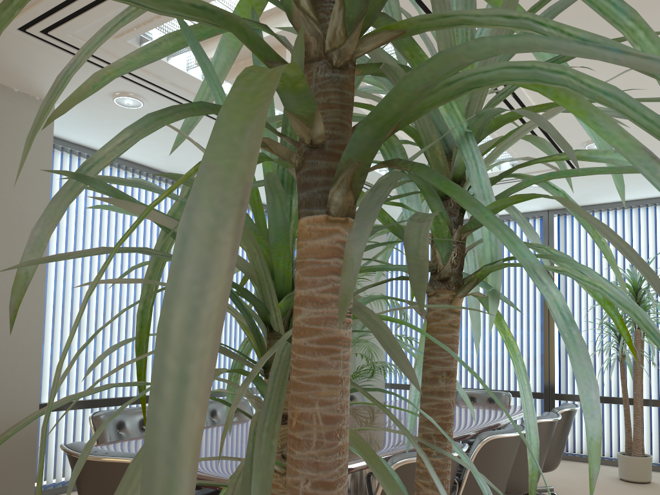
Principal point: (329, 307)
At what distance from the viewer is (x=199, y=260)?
20 centimetres

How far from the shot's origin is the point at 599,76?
3.59 meters

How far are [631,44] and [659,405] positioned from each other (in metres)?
6.85

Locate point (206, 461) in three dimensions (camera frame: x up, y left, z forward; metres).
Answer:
(-0.72, 0.58, 2.68)

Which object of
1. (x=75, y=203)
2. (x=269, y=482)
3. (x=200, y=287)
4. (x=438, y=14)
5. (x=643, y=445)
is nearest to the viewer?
(x=200, y=287)

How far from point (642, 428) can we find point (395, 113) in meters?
6.45

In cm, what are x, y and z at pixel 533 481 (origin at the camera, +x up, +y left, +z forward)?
(-21, -24, 68)

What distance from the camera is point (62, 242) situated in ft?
16.4

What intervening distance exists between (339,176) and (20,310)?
4.14 metres

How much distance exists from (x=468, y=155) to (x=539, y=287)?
0.16 meters

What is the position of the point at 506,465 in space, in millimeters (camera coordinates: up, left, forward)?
(-882, -986, 3179)

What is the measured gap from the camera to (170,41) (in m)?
0.58

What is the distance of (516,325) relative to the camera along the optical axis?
7.35m

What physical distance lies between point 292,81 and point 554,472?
21.3ft

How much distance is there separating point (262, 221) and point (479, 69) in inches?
11.1

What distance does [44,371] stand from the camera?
15.9 feet

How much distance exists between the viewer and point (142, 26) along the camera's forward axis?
312cm

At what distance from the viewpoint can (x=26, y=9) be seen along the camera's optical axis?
9.82 ft

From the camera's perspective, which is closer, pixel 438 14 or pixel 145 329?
pixel 438 14

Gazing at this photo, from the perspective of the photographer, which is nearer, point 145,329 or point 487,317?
point 145,329

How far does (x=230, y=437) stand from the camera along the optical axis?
337 centimetres

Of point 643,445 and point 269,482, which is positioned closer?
point 269,482

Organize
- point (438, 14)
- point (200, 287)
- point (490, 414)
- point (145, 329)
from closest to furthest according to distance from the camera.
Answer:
point (200, 287) < point (438, 14) < point (145, 329) < point (490, 414)
